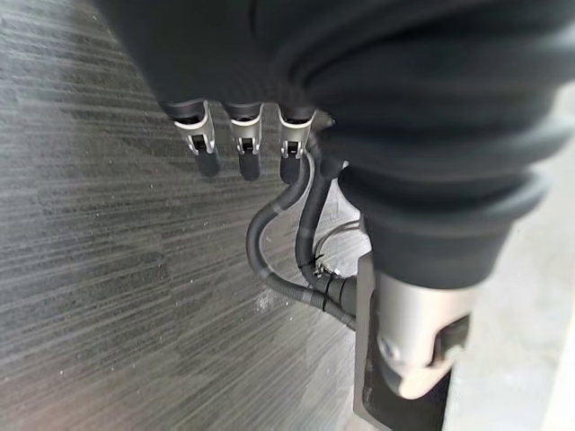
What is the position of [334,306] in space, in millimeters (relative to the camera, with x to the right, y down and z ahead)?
(80, 144, 543)

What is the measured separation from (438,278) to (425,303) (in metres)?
0.011

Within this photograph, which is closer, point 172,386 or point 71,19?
point 71,19

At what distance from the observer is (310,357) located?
120.5 cm

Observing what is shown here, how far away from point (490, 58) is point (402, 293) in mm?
54

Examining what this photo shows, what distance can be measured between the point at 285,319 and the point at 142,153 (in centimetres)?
71.8

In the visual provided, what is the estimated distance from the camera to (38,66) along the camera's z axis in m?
0.465

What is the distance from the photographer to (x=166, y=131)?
63.9cm

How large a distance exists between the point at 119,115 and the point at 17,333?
17.57 inches

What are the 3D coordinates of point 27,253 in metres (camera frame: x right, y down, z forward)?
(-0.469, 0.038, 0.497)

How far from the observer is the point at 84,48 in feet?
1.667

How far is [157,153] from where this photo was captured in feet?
2.075

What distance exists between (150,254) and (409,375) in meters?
0.668

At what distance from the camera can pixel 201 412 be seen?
2.747 feet

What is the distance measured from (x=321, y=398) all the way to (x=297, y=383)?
24.4 cm

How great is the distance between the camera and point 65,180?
0.520 metres

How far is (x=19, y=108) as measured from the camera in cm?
45.7

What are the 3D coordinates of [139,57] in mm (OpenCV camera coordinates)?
(-34, -39, 62)

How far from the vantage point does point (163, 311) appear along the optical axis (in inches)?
27.64

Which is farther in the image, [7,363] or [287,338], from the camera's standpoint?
[287,338]

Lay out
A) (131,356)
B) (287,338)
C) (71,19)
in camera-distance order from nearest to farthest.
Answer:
1. (71,19)
2. (131,356)
3. (287,338)

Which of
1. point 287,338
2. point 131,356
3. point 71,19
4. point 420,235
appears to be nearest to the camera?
point 420,235

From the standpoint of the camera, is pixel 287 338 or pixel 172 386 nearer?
pixel 172 386
